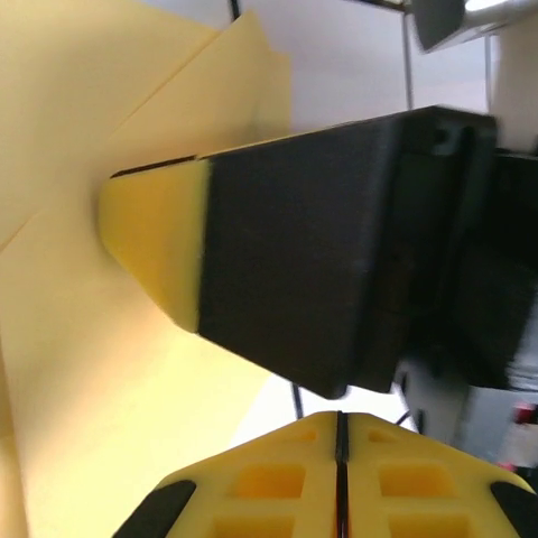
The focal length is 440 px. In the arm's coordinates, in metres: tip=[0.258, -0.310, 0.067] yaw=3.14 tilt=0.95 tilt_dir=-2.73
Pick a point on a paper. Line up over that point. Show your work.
Paper: pixel (81, 370)
Spot straight below the gripper: (181, 371)
Offset right in the picture ≈ -0.028 m
Offset up in the picture ≈ 0.008 m
Picture right, in the arm's axes = (cos(yaw), sin(yaw)) = (cos(3.14), sin(3.14)) = (-1.000, 0.002)
Picture up, in the arm's axes = (-sin(yaw), cos(yaw)) = (-0.002, -1.000)
Move = offset right · picture right + offset up · picture up = -0.028 · (-1.000, 0.002) + 0.008 · (-0.002, -1.000) = (0.028, -0.008) m
Target = tip + move = (0.258, -0.310) + (0.028, -0.008) = (0.286, -0.318) m
Length of the move = √(0.028² + (-0.008)²) = 0.029 m
Lined up before moving (within 0.02 m)? 0.029 ≥ 0.02, so no
